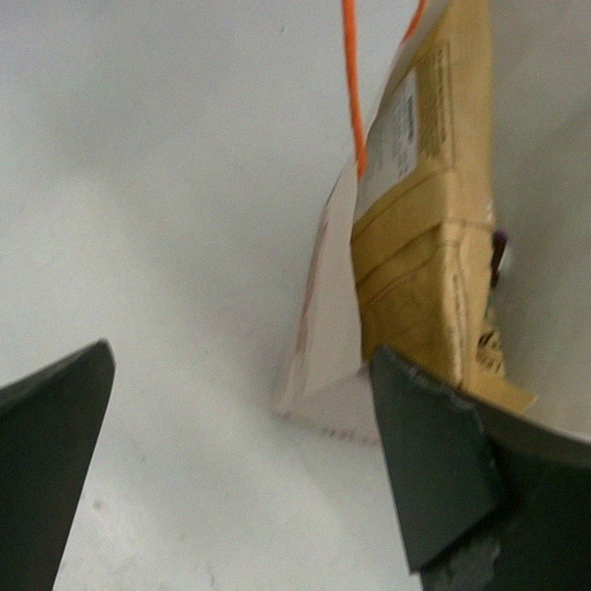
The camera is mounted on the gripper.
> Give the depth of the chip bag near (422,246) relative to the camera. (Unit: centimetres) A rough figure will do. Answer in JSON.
{"result_cm": 22}
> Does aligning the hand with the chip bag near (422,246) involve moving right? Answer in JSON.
{"result": true}
